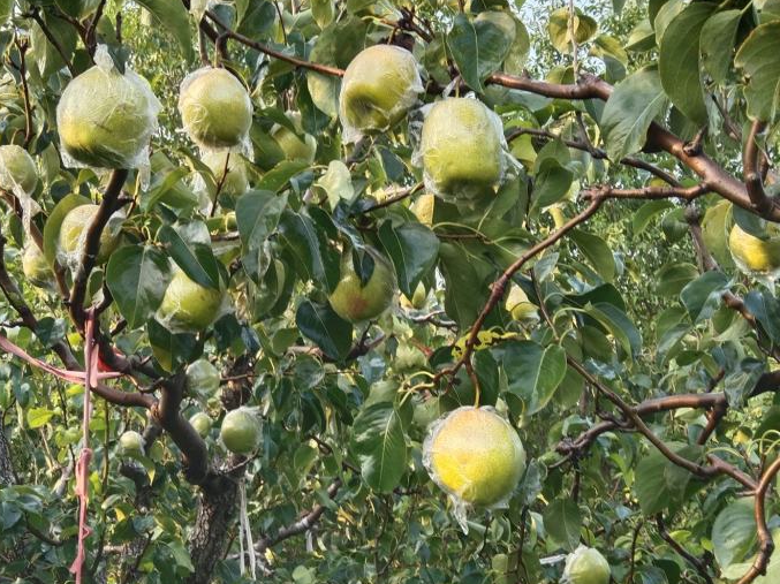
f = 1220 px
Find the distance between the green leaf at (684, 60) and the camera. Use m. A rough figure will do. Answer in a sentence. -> From where the picture was taken, the green leaf at (684, 60) is about 1.00 metres away.
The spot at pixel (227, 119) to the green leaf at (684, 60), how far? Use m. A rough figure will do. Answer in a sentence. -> The actual distance between the spot at pixel (227, 119) and the green leaf at (684, 60) is close to 0.41 metres.
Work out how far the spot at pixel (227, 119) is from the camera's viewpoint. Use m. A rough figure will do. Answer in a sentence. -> The spot at pixel (227, 119) sits 1.15 metres from the camera.
